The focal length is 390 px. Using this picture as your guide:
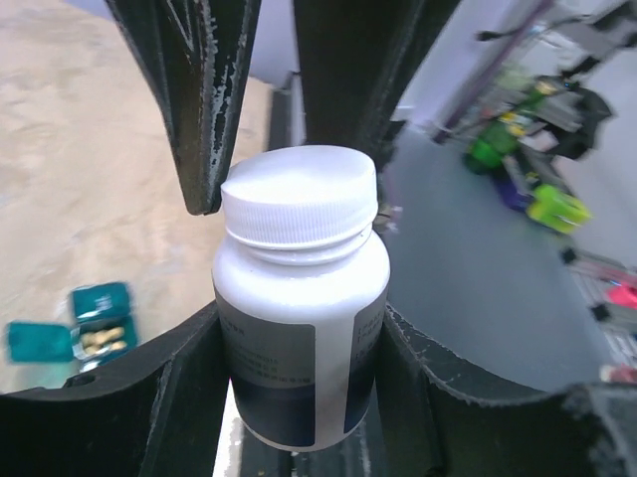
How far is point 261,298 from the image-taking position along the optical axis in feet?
0.303

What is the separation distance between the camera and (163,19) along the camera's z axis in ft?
0.238

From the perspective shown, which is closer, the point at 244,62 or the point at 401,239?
the point at 244,62

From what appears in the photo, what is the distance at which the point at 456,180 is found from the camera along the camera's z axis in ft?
2.277

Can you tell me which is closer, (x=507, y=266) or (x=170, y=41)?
(x=170, y=41)

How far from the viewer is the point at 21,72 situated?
421 millimetres

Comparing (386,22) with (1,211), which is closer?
(386,22)

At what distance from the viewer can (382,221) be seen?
0.526 meters

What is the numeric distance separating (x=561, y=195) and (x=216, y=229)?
610mm

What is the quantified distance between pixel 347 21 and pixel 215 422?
0.385 ft

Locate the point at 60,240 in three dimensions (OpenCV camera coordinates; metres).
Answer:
(-0.224, 0.000, 0.325)

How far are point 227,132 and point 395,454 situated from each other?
0.289 ft

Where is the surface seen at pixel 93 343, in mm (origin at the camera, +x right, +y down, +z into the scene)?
(-169, 74, 280)

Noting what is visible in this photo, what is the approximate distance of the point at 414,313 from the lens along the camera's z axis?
44.4 cm

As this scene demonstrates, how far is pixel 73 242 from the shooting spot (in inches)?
12.97

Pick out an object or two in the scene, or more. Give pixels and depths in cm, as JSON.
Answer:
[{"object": "white bottle", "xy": [289, 397], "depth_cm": 10.9}]

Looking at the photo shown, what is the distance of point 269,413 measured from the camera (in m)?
0.116

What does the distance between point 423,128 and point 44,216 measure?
25.53 inches
